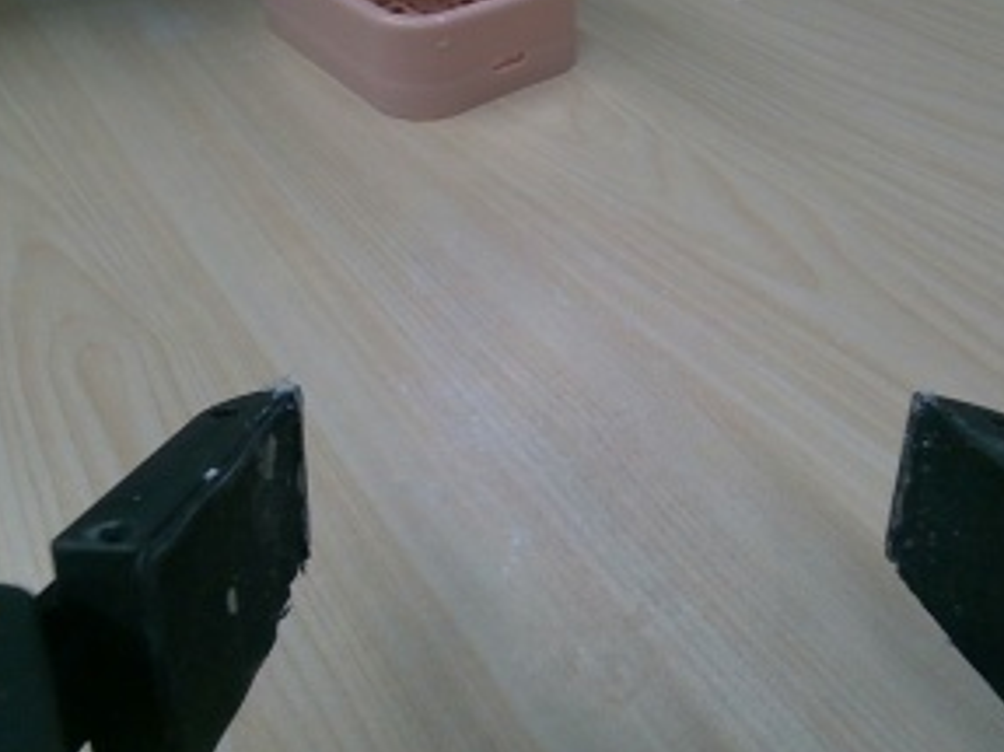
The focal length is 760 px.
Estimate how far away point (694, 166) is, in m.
0.246
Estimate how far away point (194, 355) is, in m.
0.189
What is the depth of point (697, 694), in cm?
13.4
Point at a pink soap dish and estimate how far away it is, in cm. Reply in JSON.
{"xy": [446, 29], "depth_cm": 24.9}
